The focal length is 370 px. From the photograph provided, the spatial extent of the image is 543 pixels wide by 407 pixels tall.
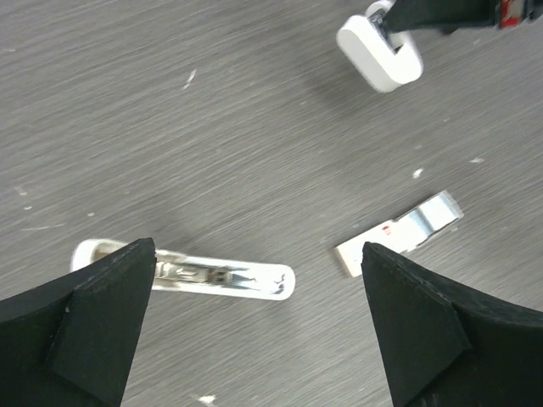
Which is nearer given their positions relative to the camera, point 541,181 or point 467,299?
point 467,299

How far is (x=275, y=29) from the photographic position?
1.250 ft

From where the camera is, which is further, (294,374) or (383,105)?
(383,105)

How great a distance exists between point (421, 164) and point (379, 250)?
260 millimetres

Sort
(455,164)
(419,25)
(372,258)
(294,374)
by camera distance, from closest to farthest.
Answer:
(372,258) < (419,25) < (294,374) < (455,164)

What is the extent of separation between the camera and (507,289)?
34.0 centimetres

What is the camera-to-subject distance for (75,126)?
34.0cm

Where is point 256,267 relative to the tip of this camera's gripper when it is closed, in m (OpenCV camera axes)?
(-0.007, 0.037, 0.167)

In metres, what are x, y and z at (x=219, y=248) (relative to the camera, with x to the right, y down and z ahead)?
(-0.047, 0.040, 0.327)

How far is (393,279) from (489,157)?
1.052 feet

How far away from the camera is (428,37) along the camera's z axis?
395mm

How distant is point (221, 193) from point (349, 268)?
0.433 ft

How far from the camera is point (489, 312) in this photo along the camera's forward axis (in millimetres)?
76

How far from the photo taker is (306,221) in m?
0.338

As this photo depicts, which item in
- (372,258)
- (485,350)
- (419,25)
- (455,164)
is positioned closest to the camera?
(485,350)

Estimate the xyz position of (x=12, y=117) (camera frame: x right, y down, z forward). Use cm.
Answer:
(-24.4, -8.1, 33.7)

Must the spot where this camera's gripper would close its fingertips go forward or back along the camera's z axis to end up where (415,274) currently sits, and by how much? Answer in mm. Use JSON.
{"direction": "back", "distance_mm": 45}

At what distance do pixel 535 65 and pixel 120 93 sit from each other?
437 mm

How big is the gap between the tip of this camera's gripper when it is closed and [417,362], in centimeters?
7.3

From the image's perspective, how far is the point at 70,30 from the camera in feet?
1.186

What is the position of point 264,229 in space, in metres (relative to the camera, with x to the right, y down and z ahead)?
(-0.007, 0.024, 0.334)

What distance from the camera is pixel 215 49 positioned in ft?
1.214

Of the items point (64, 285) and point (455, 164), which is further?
point (455, 164)

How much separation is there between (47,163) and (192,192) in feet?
0.444

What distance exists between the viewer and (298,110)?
0.363 metres

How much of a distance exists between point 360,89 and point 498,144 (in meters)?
0.151

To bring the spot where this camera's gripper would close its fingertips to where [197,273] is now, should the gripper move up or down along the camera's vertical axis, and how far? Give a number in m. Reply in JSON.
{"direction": "down", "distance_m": 0.036}
